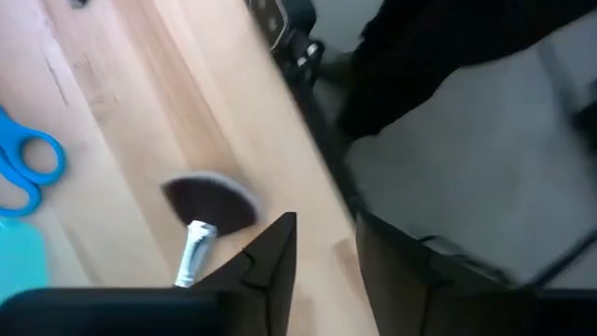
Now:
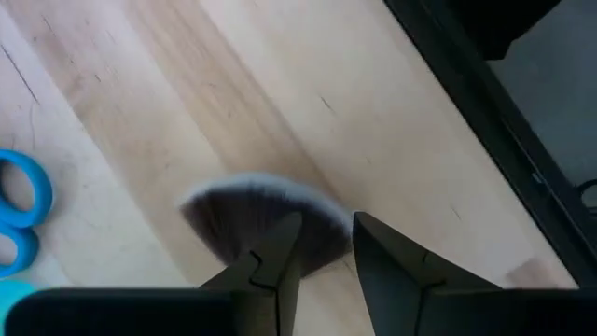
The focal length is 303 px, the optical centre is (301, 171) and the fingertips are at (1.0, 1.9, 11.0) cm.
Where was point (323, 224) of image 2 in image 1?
[244, 205]
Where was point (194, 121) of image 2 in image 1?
[174, 136]
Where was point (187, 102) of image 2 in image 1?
[172, 124]
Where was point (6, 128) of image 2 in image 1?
[41, 115]
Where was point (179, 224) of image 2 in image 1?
[157, 196]
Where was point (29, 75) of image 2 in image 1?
[64, 86]
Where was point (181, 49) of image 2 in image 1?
[175, 94]
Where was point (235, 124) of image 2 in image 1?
[199, 142]
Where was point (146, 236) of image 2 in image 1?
[130, 202]
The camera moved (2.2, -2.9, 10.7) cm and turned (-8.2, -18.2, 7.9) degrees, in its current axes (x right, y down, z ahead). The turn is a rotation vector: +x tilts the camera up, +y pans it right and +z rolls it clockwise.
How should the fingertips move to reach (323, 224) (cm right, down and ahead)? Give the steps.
Same point in image 1: (244, 205)
Lens distortion: small
Without the rotation = (244, 205) rotated by (8.2, 18.2, -7.9) degrees = (343, 162)
Shift in y = 162 − 224 = -62 px
Pixels from centre = 162 − 171 = -9 px
Depth = (focal length × move down − pixels from centre × move ahead) / shift = (303 × (-2.9) − (-9) × 10.7) / (-62) = (-878.7 − (-96.3)) / (-62) = -782.4 / (-62) = 12.6 cm
Right of the camera = (x − centre x) × depth / focal length = (323 − 301) × 12.6 / 303 = 0.9 cm
Down from the camera = (y − centre y) × depth / focal length = (224 − 171) × 12.6 / 303 = 2.2 cm
From the fingertips = (right, down, depth) − fingertips = (0.9, 2.2, 12.6) − (1.0, 1.9, 11.0) = (-0.1, 0.3, 1.6) cm
If I closed now, would that point be between the fingertips? maybe
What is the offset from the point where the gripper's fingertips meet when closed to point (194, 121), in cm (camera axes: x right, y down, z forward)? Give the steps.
Same point in image 1: (174, 136)
Lens distortion: small
Without the rotation = (174, 136) rotated by (8.2, 18.2, -7.9) degrees = (269, 106)
Shift in x = 269 − 194 = 75 px
Pixels from centre = 269 − 301 = -32 px
Depth = (focal length × move right − pixels from centre × move ahead) / shift = (303 × 2.2 − (-32) × 10.7) / 75 = (666.6 − (-342.4)) / 75 = 1009 / 75 = 13.5 cm
Right of the camera = (x − centre x) × depth / focal length = (194 − 301) × 13.5 / 303 = -4.8 cm
Down from the camera = (y − centre y) × depth / focal length = (121 − 171) × 13.5 / 303 = -2.2 cm
From the fingertips = (right, down, depth) − fingertips = (-4.8, -2.2, 13.5) − (1.0, 1.9, 11.0) = (-5.8, -4.1, 2.5) cm
If I closed now, would that point be between the fingertips? no
